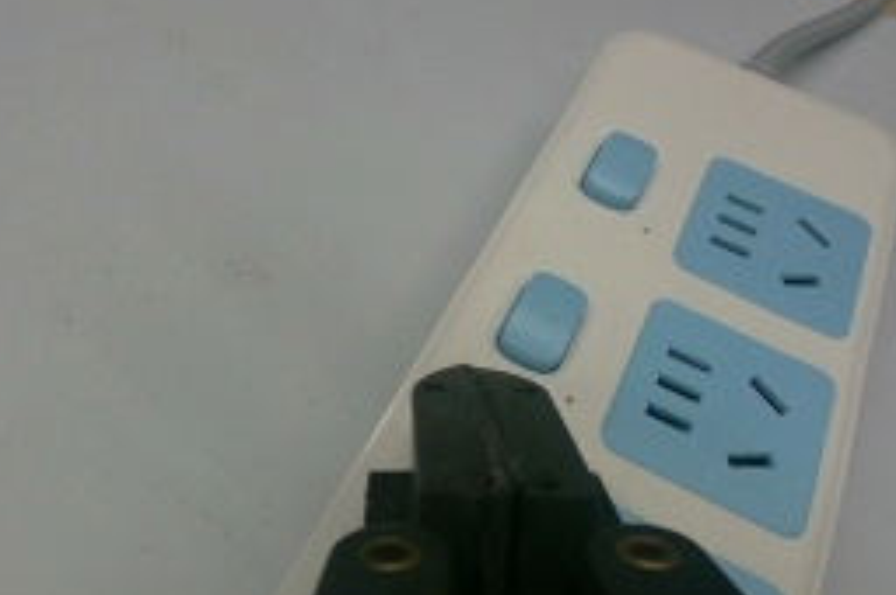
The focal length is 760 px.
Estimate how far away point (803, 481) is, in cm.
11.9
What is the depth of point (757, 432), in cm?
12.3
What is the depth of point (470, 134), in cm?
19.2
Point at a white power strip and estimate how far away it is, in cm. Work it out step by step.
Position in the image: (670, 292)
Edge pixels: (435, 332), (856, 419)
Apparent size = sqrt((856 - 435)^2 + (419 - 332)^2) = 430 px
Actual size: about 7.2 cm
Depth = focal length * actual size / apparent size = 760 * 7.2 / 430 = 12.7 cm
